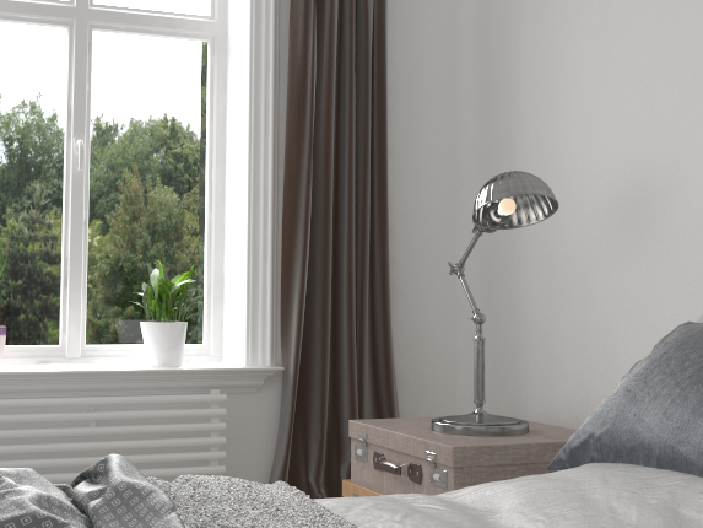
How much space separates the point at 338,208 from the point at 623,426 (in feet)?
6.33

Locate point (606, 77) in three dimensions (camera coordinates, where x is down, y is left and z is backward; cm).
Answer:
(-57, -78, -333)

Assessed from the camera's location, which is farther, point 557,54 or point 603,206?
point 557,54

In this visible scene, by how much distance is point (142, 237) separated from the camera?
13.3ft

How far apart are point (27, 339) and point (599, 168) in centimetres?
207

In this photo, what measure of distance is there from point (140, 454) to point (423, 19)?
1931 millimetres

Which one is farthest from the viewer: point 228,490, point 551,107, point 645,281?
point 551,107

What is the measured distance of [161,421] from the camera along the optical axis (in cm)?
370

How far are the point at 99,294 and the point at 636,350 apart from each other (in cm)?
193

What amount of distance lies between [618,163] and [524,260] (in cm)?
59

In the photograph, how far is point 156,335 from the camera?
3.79m

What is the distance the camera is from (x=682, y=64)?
3.02 meters

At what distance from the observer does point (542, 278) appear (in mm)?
3636

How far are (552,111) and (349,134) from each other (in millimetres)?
728

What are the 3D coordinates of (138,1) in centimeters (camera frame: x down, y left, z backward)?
(-99, 81, -407)

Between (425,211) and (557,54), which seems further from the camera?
(425,211)

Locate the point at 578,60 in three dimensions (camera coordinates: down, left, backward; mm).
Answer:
(-647, -723, -3467)

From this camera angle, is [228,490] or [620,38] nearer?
[228,490]

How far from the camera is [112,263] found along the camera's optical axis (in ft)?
13.2

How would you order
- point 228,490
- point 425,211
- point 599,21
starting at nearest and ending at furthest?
point 228,490 → point 599,21 → point 425,211

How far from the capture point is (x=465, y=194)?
4.12 meters

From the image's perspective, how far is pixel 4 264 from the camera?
366cm

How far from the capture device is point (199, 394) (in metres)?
3.65
